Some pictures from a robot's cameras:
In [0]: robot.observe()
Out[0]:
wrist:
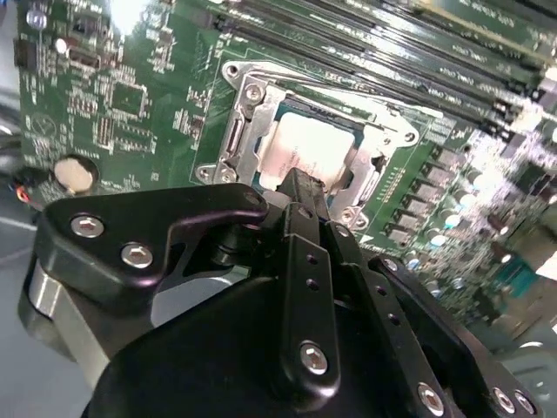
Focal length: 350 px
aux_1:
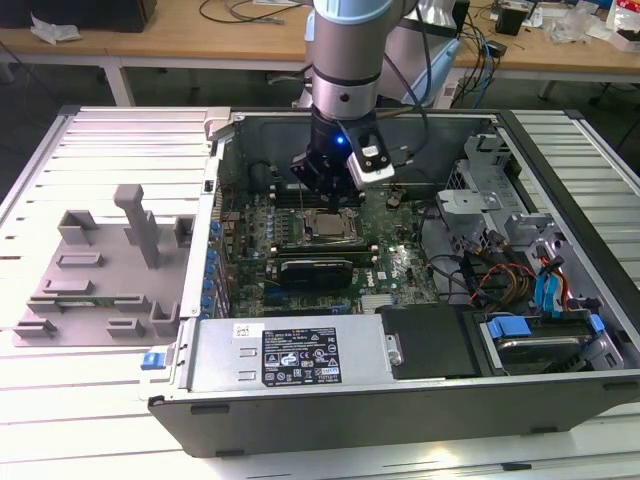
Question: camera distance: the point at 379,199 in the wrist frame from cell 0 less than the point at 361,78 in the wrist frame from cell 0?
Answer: No

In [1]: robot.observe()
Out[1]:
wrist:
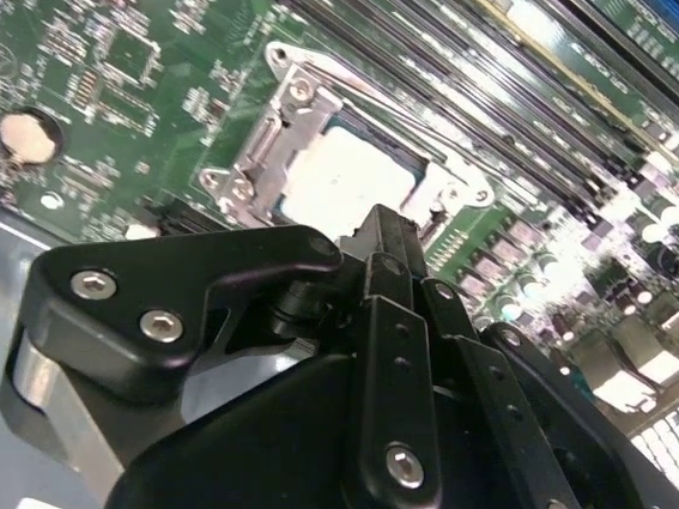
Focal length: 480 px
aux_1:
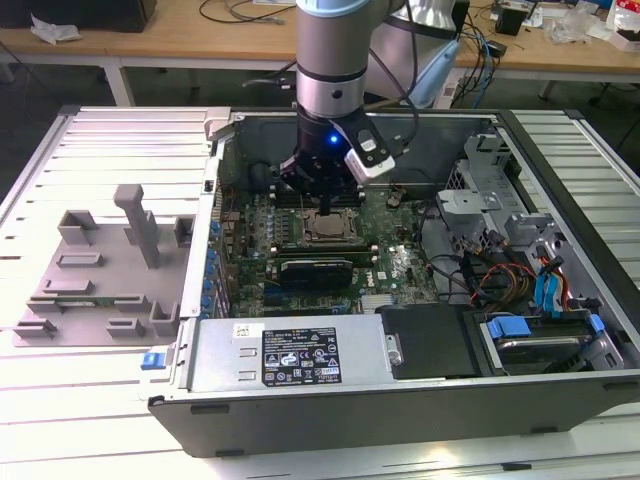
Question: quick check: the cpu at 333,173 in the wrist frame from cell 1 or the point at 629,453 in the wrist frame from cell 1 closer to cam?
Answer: The point at 629,453 in the wrist frame from cell 1

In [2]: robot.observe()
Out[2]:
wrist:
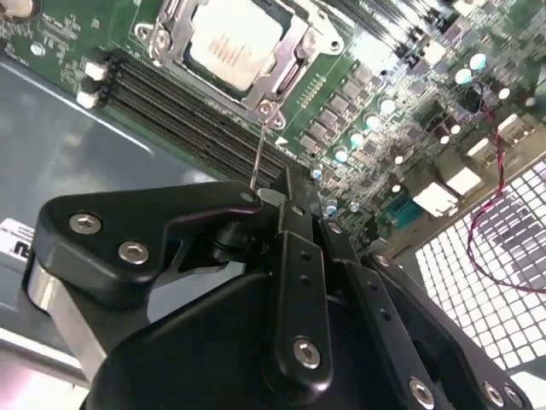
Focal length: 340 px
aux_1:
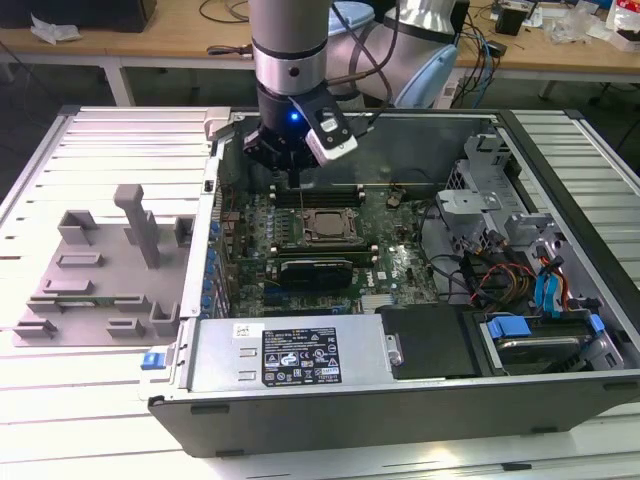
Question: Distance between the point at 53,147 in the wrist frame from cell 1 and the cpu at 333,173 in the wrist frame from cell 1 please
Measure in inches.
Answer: 4.3 in

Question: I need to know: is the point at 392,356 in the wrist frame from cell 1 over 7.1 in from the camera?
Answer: No

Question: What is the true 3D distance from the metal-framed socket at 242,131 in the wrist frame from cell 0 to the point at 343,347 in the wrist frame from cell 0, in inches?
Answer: 4.8 in

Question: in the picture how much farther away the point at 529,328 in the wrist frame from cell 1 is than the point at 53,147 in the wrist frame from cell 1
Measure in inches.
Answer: 1.5 in

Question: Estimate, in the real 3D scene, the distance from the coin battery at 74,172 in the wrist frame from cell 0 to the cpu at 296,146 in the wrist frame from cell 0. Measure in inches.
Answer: 4.7 in

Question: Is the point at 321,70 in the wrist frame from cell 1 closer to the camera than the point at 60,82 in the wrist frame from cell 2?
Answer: Yes

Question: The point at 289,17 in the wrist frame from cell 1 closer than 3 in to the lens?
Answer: No

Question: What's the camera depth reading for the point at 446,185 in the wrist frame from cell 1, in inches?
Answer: 7.3 in

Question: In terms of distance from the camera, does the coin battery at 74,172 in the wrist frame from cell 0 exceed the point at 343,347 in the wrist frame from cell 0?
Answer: Yes

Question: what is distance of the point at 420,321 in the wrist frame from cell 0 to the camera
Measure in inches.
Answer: 4.0 in

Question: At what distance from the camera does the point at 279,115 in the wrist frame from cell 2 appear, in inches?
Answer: 8.5 in

